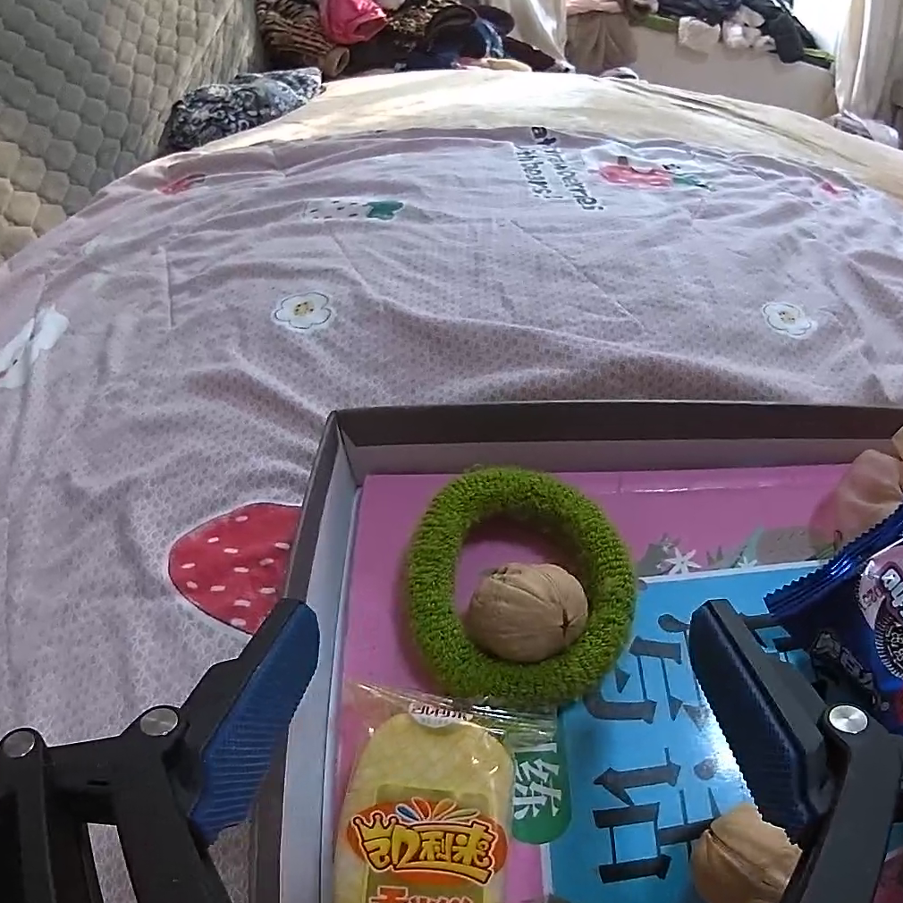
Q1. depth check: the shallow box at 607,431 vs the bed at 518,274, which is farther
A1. The bed

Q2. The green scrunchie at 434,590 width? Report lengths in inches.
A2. 2.7 inches

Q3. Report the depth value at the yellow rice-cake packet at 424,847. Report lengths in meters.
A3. 0.101 meters

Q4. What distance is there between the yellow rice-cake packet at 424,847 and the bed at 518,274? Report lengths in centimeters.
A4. 27.9 centimeters

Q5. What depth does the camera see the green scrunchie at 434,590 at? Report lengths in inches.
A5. 6.2 inches

